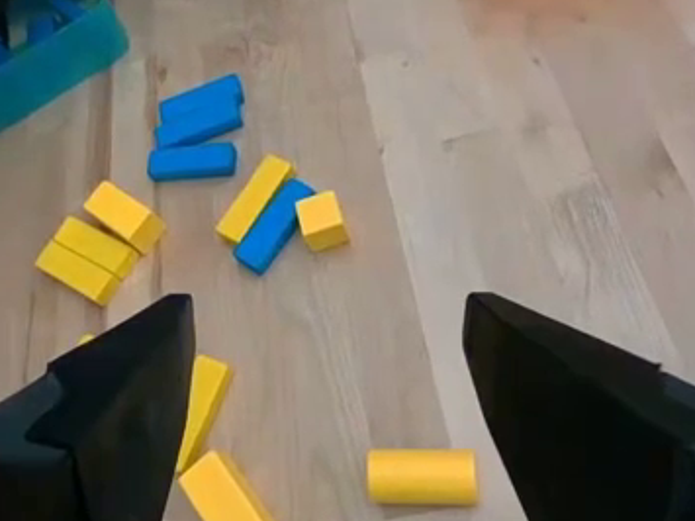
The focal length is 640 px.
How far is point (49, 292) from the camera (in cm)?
52.2
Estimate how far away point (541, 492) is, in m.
0.083
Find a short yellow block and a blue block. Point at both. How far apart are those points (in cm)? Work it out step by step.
Short yellow block: pixel (112, 206), depth: about 50.9 cm
Blue block: pixel (257, 251), depth: about 46.7 cm
Difference in the image plane: about 12.2 cm
Depth difference = 50.9 - 46.7 = 4.2 cm
Distance = sqrt(difference in the image plane^2 + depth difference^2) = sqrt(12.2^2 + 4.2^2) = 12.9 cm
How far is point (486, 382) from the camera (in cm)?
9.7
